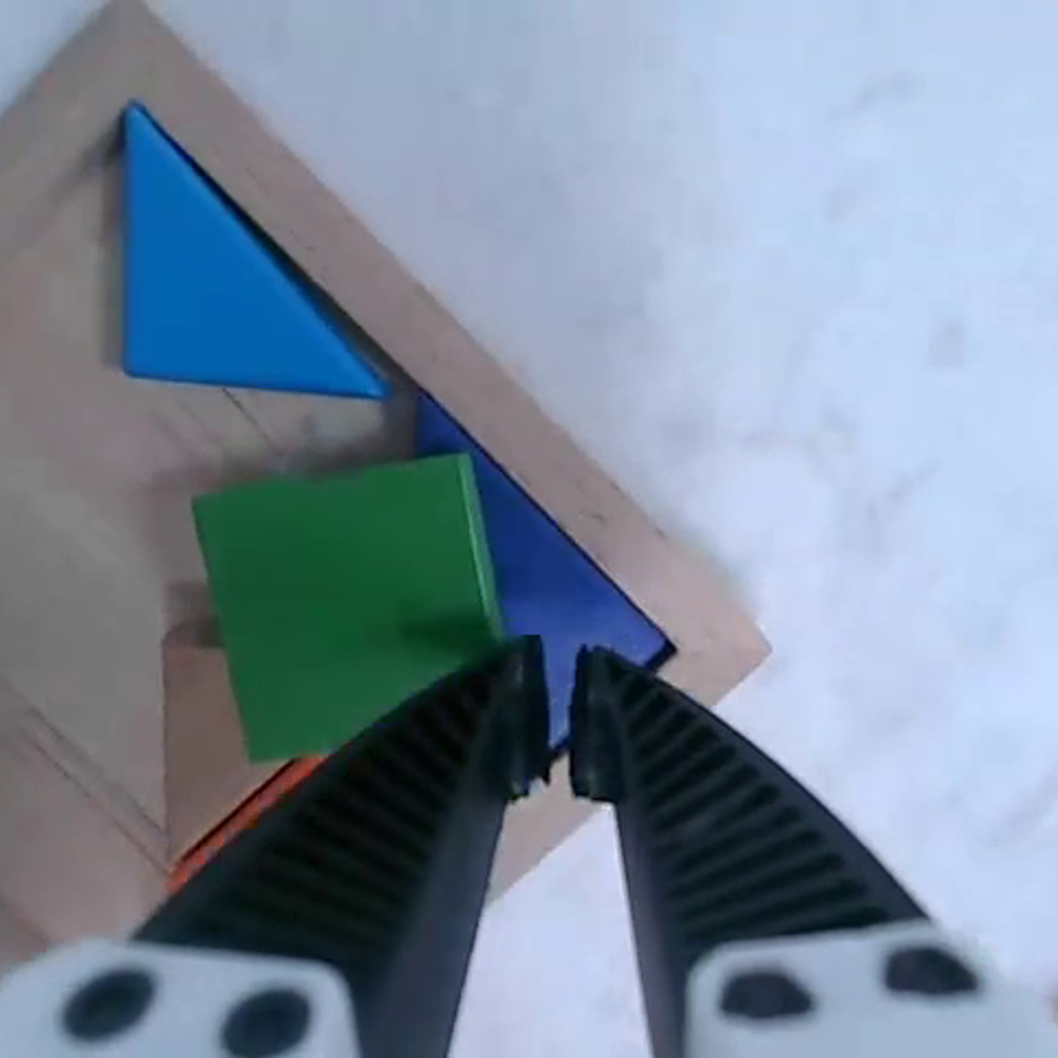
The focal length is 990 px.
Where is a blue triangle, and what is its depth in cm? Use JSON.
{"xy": [214, 300], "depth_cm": 12.6}
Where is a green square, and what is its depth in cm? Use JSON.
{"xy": [344, 594], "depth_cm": 13.1}
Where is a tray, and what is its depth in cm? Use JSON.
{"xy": [598, 532], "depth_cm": 13.5}
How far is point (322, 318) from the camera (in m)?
0.13
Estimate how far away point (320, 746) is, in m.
0.13
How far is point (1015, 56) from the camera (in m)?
0.14
